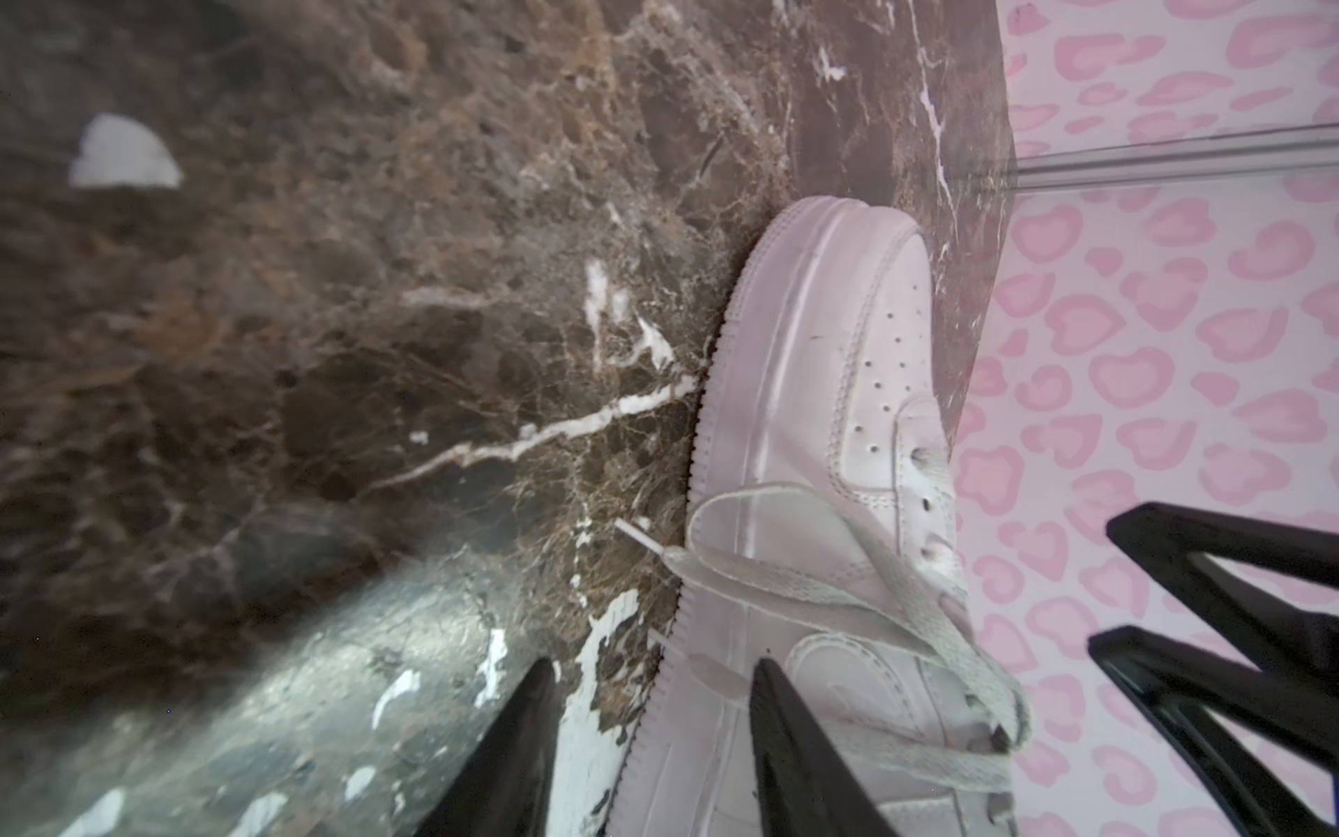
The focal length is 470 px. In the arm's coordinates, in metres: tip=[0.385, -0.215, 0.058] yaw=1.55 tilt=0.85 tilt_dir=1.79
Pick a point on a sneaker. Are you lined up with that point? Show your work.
Sneaker: pixel (816, 565)
Going straight down, the gripper lands at: (510, 586)
Offset right in the image ≈ 0.069 m
Offset up in the image ≈ -0.006 m (as if seen from straight overhead; perspective puts the point's pixel above the landing spot)
Image right, in the arm's axes = (cos(yaw), sin(yaw)) = (cos(1.55), sin(1.55)) = (0.021, 1.000)
Image up, in the arm's axes = (-sin(yaw), cos(yaw)) = (-1.000, 0.021)
Move = offset right × image right + offset up × image up = 0.069 × (0.021, 1.000) + (-0.006) × (-1.000, 0.021) = (0.007, 0.069) m
New position = tip + move = (0.385, -0.215) + (0.007, 0.069) = (0.392, -0.146) m
Length of the move = √(0.007² + 0.069²) = 0.069 m
Lined up (within 0.02 m)? 0.069 ≥ 0.02, so no
